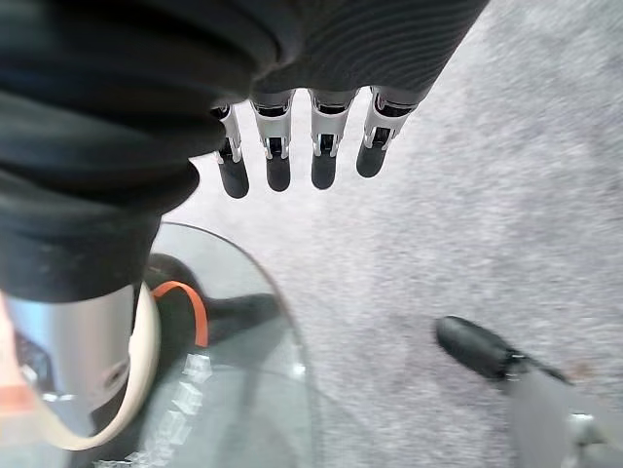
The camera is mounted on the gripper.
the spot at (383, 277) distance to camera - 25.3in.
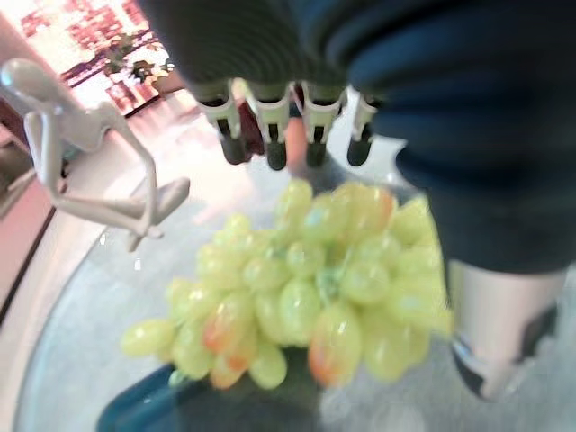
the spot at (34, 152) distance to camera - 10.8in.
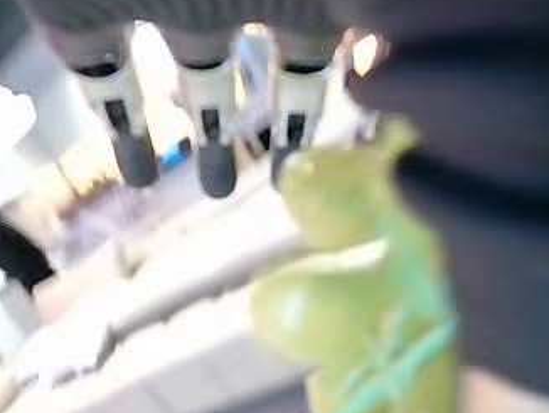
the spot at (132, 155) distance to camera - 6.6in.
